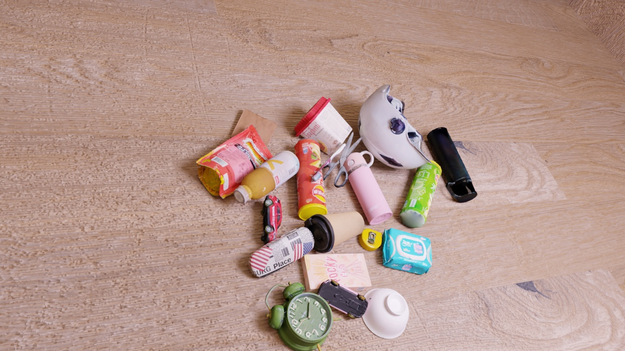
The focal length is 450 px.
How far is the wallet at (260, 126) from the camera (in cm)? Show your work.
Opposite edges: (237, 122), (271, 137)
Real span ≈ 10.0 cm
Span in the image = √((271 - 237)² + (137 - 122)²) = 37 px
Distance from the camera = focal length · real span / span in the image = 450 · 10.0 / 37 = 121.6 cm
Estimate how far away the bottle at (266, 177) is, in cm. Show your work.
Opposite edges: (236, 199), (297, 156)
Real span ≈ 17.8 cm
Span in the image = √((297 - 236)² + (199 - 156)²) = 75 px
Distance from the camera = focal length · real span / span in the image = 450 · 17.8 / 75 = 106.8 cm
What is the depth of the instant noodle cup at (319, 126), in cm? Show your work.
Opposite edges: (330, 99), (296, 136)
Real span ≈ 14.0 cm
Span in the image = √((330 - 296)² + (136 - 99)²) = 50 px
Distance from the camera = focal length · real span / span in the image = 450 · 14.0 / 50 = 126.0 cm
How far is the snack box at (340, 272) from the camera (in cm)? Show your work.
Opposite edges: (303, 274), (368, 273)
Real span ≈ 15.2 cm
Span in the image = √((368 - 303)² + (274 - 273)²) = 65 px
Distance from the camera = focal length · real span / span in the image = 450 · 15.2 / 65 = 105.2 cm
